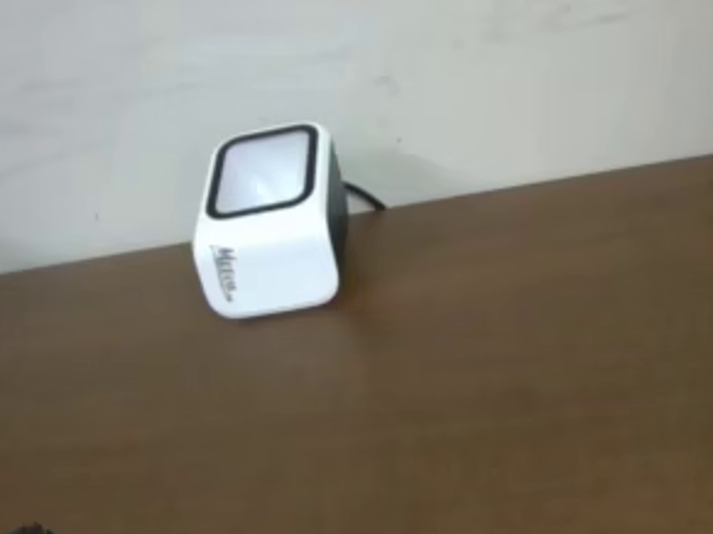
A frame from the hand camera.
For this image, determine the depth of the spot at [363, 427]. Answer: 402mm
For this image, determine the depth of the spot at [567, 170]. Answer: 607mm
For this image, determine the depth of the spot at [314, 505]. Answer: 363mm
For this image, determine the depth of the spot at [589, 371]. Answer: 393mm
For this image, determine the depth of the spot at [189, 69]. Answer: 618mm
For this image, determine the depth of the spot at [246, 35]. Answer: 599mm
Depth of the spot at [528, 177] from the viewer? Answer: 616mm
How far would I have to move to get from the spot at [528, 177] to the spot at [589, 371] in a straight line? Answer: 255mm
